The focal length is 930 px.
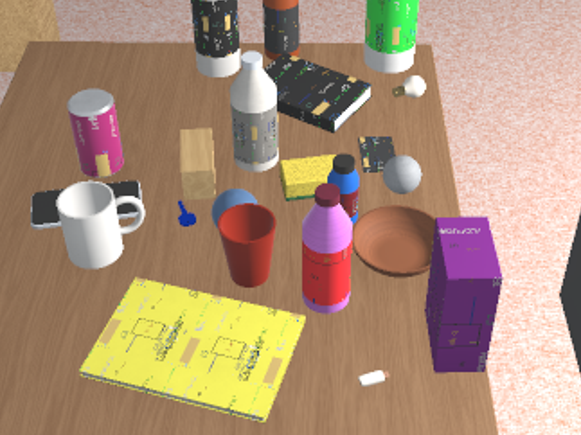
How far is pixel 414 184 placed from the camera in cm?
134.2

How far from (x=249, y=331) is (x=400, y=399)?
0.205 m

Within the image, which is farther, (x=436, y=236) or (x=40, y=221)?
(x=40, y=221)

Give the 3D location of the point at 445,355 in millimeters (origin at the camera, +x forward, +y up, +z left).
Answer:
(1109, -163, -184)

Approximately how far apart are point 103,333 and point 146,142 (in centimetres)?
39.3

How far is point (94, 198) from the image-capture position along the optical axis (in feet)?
4.188

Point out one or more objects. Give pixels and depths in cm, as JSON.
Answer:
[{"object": "bowl", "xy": [394, 239], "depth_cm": 129.5}, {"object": "ball", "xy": [402, 175], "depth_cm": 133.1}]

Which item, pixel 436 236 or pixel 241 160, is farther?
pixel 241 160

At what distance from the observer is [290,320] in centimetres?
118.3

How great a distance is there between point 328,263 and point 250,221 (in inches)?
5.72

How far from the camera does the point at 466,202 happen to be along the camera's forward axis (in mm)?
2371

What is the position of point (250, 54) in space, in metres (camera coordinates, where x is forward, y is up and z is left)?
(1.315, 0.231, 0.056)

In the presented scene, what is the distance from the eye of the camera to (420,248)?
1.281 metres

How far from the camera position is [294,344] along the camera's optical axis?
115.5 centimetres

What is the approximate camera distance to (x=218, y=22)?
4.999 feet

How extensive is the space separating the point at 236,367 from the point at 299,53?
2.323 feet

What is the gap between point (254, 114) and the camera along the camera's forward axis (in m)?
1.338
